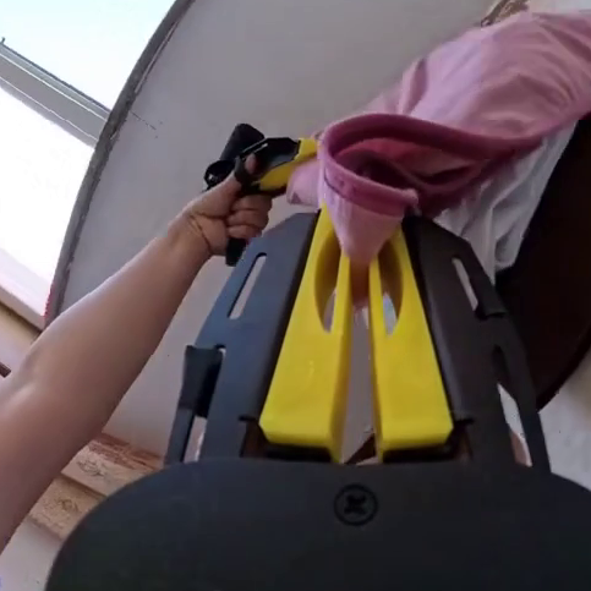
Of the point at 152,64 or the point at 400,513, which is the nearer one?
the point at 400,513

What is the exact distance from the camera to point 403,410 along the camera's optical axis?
0.065 m

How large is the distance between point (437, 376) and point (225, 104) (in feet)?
2.022

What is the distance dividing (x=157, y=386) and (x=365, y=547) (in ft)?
2.792

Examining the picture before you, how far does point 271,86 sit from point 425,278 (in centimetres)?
57.8

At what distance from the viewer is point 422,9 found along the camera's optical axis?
44.9cm

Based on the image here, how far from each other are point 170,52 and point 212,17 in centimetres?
9.7

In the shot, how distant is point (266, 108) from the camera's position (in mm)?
547

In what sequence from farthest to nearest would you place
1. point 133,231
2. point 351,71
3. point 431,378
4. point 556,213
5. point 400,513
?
1. point 133,231
2. point 351,71
3. point 556,213
4. point 431,378
5. point 400,513

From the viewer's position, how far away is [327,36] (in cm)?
48.7

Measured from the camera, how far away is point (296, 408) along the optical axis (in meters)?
0.069

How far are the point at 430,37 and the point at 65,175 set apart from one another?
3.084ft

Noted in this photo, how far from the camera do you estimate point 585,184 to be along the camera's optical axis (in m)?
0.131

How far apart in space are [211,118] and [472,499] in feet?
2.122

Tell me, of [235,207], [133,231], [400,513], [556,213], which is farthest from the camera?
[133,231]

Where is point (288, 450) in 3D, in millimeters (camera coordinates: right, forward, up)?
(-2, 67, -31)

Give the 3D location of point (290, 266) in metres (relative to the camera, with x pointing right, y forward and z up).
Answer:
(-0.001, 0.094, 0.008)

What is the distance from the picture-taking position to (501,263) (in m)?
0.158

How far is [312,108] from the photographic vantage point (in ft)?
1.780

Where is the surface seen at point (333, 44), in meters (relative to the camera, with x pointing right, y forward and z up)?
(0.049, 0.493, 0.433)

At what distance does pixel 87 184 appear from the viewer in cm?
61.3

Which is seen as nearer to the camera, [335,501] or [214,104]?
[335,501]

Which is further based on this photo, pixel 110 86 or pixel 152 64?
pixel 110 86
